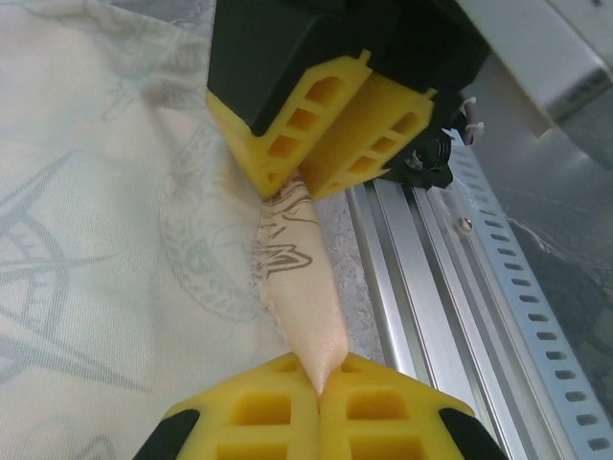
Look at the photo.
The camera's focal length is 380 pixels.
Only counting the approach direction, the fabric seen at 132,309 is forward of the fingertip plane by 31 mm.
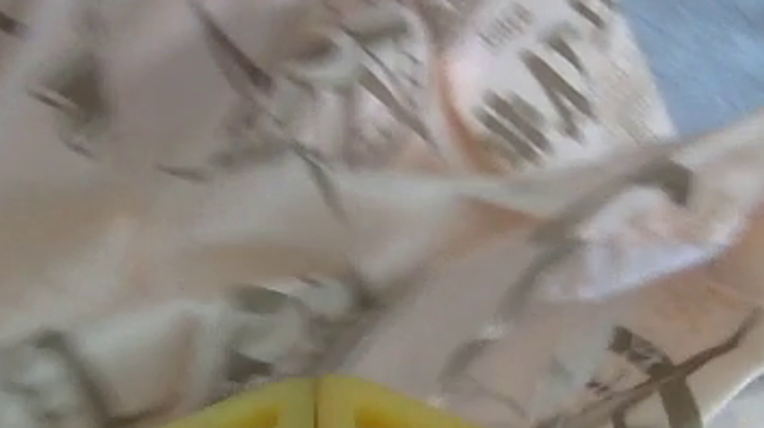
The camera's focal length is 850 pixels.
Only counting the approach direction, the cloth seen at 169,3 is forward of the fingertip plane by 133 mm.
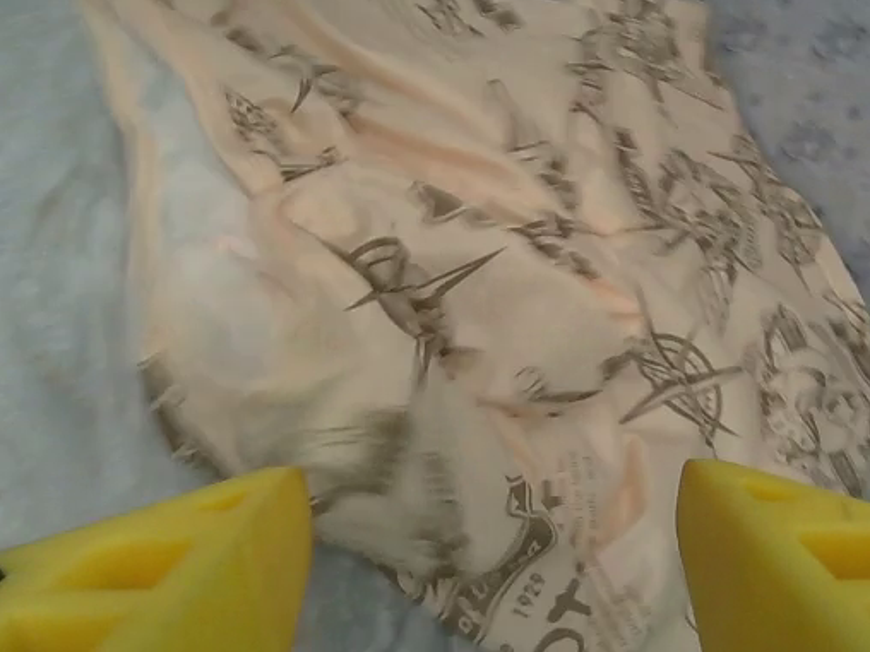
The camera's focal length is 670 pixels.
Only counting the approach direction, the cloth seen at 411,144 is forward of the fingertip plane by 259 mm.
